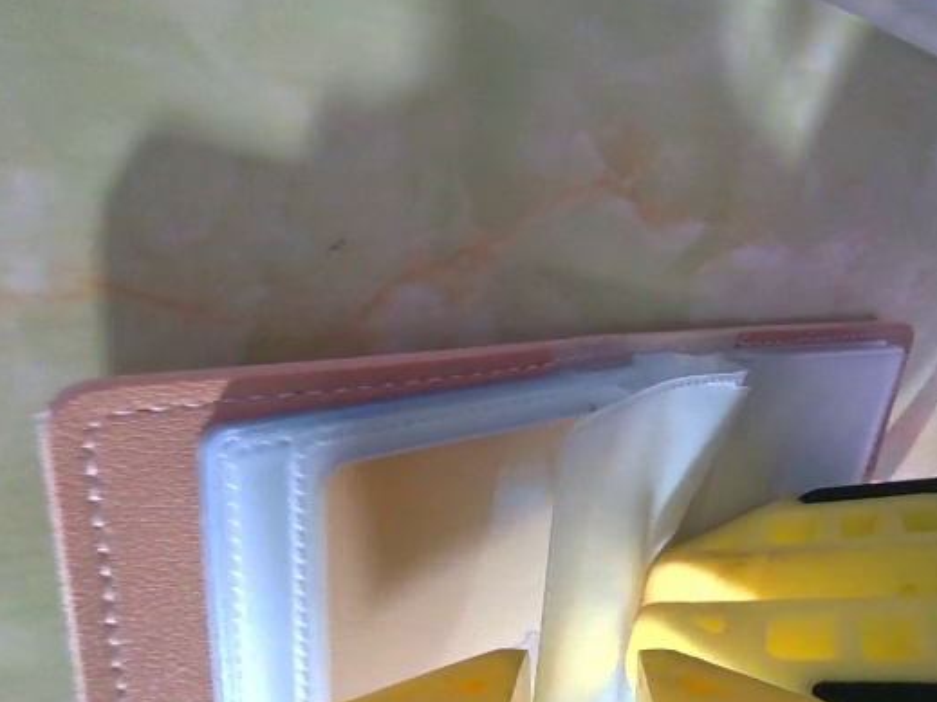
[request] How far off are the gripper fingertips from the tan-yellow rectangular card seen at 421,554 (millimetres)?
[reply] 25
